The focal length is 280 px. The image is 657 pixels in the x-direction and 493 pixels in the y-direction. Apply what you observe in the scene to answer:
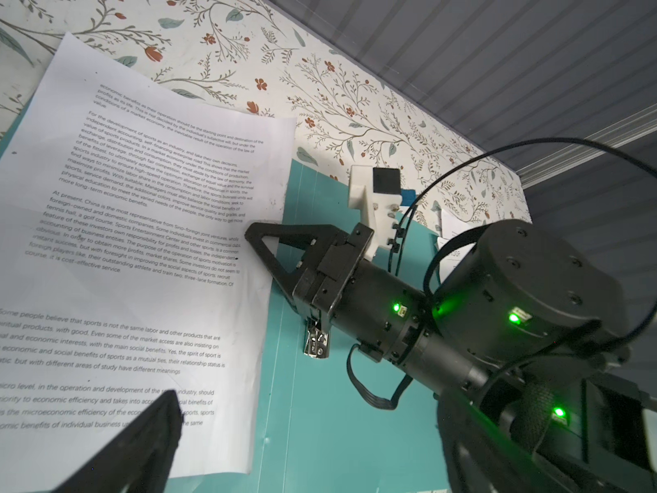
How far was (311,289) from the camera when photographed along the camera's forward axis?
0.590ft

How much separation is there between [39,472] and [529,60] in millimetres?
787

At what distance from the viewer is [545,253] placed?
148mm

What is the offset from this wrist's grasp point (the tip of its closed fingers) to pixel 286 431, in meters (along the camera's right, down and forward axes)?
(-0.029, 0.097, 0.141)

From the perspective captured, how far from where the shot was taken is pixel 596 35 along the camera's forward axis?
49.7 cm

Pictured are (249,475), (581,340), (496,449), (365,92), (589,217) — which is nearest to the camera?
(496,449)

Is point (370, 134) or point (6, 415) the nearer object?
point (6, 415)

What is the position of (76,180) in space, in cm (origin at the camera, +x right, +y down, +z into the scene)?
(-19.4, -4.7, 19.8)

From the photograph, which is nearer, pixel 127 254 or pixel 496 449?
pixel 496 449

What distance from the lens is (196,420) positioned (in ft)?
0.652

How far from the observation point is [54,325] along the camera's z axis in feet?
0.552

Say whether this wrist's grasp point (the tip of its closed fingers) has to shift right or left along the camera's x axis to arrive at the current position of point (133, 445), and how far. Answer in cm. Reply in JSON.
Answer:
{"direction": "left", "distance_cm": 4.2}

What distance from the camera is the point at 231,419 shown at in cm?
21.3

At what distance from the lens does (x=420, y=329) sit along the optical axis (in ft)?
0.630

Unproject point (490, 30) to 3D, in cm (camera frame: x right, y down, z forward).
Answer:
(26.7, -33.5, 48.2)

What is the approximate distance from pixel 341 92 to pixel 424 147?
19.2 cm

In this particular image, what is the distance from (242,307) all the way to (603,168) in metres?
0.881

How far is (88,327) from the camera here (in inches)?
7.01

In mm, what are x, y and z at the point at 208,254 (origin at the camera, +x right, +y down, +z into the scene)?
(-108, 7, 240)

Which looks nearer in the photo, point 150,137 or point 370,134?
point 150,137

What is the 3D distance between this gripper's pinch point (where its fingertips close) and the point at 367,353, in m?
0.118

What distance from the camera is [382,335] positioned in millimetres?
196

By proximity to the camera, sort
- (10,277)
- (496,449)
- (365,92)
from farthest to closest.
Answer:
(365,92), (10,277), (496,449)

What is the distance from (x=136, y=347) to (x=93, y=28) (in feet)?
0.890

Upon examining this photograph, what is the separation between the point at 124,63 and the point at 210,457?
1.072 ft

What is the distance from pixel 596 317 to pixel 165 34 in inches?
15.84

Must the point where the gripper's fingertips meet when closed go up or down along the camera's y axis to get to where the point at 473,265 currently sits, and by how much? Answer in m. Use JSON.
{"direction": "up", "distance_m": 0.042}
